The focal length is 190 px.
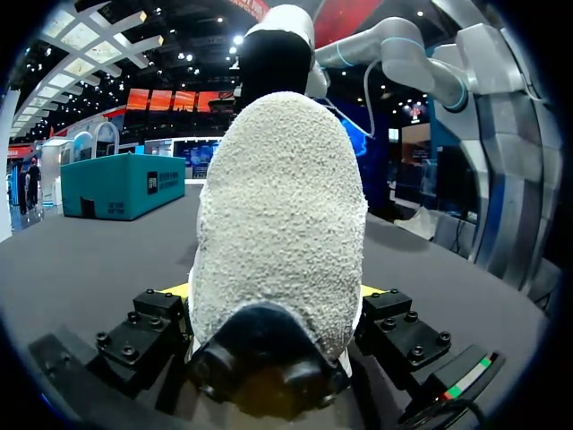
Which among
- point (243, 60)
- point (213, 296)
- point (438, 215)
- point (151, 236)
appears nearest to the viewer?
point (213, 296)

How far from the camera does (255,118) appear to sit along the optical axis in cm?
6.4

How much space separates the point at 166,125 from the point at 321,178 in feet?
20.517

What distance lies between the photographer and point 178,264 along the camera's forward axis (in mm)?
187

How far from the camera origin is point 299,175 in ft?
0.197

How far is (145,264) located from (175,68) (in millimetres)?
6453

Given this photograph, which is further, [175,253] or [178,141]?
[178,141]

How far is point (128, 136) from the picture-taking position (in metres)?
4.177

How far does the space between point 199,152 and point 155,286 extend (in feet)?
18.109

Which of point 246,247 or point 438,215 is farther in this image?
point 438,215

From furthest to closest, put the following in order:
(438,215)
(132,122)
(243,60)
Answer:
(132,122) > (438,215) > (243,60)

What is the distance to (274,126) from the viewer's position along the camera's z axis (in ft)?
0.204

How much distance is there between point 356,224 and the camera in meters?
0.062

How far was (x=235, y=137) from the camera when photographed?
0.210 ft

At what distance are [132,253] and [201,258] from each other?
21.3cm

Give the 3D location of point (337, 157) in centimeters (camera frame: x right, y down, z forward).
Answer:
(2.1, -2.0, 6.3)

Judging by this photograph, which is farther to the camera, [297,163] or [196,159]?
[196,159]

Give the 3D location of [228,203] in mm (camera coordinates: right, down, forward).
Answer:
(-17, -3, 61)

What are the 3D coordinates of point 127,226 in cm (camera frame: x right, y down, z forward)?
(-29.4, 2.5, 28.1)

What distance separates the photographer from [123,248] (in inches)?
7.73

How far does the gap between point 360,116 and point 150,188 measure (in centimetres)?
276.5

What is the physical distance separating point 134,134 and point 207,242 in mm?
6600

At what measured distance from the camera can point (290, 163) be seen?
6.0cm
